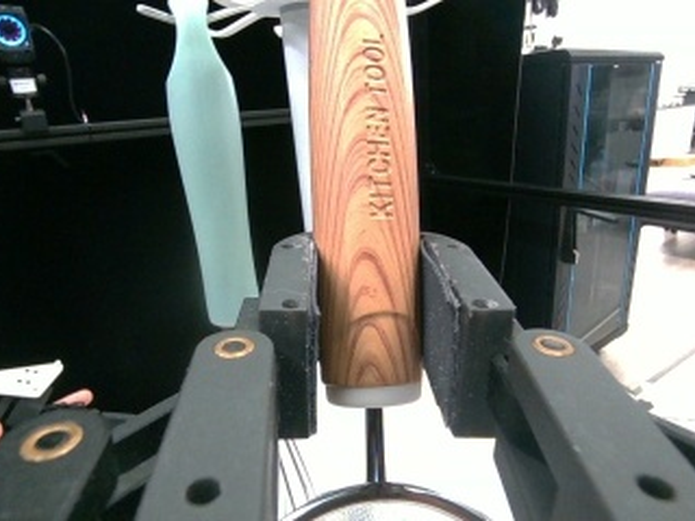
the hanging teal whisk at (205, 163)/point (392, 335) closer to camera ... point (392, 335)
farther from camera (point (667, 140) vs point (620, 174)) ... point (667, 140)
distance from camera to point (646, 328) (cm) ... 211
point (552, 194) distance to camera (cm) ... 118
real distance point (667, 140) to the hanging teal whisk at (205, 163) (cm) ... 615
